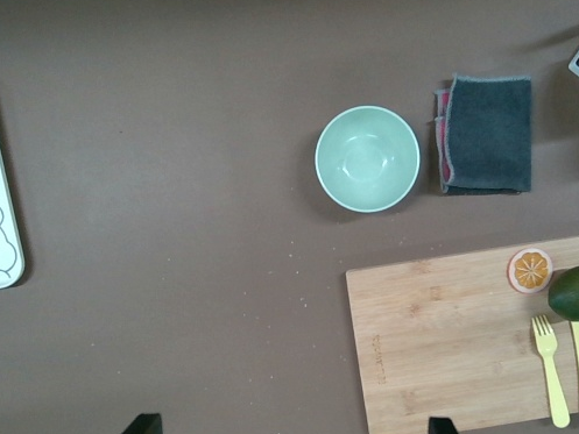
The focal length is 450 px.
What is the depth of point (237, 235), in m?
0.58
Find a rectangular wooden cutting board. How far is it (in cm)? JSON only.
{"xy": [444, 338], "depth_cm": 58.7}
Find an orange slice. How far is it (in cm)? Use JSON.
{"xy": [529, 268], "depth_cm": 57.2}
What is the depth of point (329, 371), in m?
0.60
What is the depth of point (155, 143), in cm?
56.2
